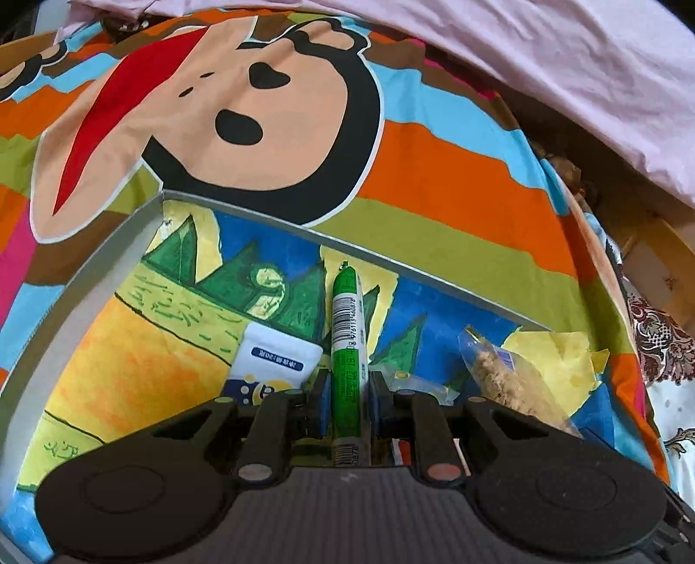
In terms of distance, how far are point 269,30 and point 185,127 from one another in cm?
17.5

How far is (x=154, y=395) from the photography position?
0.465 ft

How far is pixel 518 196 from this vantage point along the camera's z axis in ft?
0.895

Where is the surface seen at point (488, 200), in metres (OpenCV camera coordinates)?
(0.125, -0.092, 0.263)

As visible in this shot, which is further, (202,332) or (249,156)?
(249,156)

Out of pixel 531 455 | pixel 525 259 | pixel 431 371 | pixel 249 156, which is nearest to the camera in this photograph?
pixel 531 455

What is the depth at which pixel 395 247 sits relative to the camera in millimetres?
237

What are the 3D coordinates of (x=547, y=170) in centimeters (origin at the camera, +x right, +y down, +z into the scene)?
(24.0, -16.0, 31.5)

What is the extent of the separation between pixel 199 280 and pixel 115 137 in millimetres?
145

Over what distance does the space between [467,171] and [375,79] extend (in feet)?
0.442

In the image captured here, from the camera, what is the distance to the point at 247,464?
0.062 metres

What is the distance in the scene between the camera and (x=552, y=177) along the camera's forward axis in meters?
0.309

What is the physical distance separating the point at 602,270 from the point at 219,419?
336 millimetres

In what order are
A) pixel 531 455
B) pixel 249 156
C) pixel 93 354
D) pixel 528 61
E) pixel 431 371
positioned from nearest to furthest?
pixel 531 455 → pixel 93 354 → pixel 431 371 → pixel 249 156 → pixel 528 61

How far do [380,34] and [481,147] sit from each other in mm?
202

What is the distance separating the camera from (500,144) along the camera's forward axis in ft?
0.941

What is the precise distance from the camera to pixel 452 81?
302 millimetres

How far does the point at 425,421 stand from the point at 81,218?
0.785 feet

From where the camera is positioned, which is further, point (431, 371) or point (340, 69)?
point (340, 69)

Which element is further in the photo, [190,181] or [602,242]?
[602,242]

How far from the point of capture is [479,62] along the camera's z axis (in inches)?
11.94

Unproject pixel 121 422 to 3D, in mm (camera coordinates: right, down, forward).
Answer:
(-118, 63, 127)

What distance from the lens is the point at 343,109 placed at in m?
0.257
